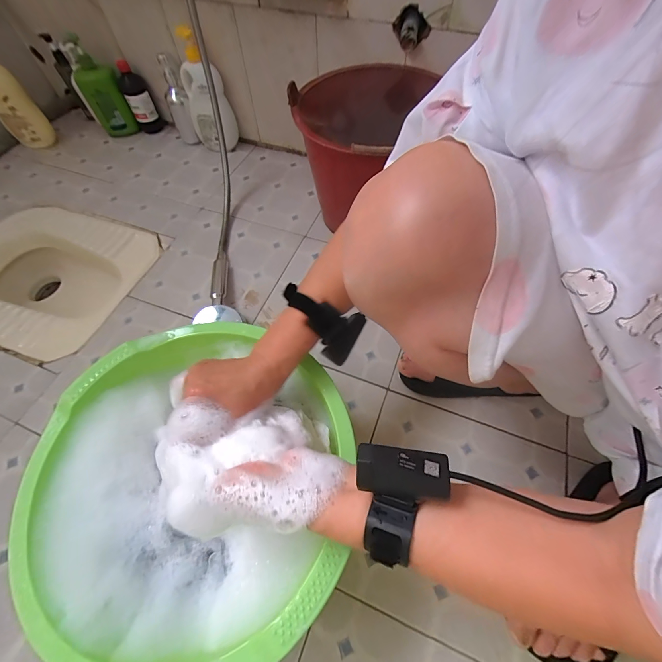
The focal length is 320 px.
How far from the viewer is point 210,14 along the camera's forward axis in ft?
2.301

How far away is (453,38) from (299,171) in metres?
0.449

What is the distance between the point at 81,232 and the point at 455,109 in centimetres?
93.1

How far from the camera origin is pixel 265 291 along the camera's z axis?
0.692 m

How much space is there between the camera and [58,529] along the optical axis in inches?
13.21

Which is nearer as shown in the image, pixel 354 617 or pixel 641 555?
pixel 641 555

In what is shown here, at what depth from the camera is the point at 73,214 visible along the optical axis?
845 mm

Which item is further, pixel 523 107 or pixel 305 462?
pixel 305 462

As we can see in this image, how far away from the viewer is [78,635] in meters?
0.299

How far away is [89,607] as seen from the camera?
315 millimetres

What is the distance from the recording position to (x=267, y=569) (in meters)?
0.334

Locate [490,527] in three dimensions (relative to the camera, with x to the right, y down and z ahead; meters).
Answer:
(0.117, 0.144, 0.231)

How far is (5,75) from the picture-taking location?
812 millimetres

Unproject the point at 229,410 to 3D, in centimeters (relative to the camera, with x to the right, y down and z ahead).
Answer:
(-10.3, 8.0, 32.0)

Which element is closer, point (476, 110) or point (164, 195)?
point (476, 110)

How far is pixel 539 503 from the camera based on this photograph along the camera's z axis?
0.736 ft

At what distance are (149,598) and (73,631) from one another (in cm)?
6.3

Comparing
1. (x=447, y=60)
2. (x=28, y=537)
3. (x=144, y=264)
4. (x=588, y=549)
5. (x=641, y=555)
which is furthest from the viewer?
(x=144, y=264)

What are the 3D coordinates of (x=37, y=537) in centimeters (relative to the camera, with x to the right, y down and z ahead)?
(-30.3, 21.4, 32.6)

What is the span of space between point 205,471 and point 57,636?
0.666 feet

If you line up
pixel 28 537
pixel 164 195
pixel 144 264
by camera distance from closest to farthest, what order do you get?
pixel 28 537
pixel 144 264
pixel 164 195

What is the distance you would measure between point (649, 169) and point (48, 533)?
0.568 meters

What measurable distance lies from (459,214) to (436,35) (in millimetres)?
679
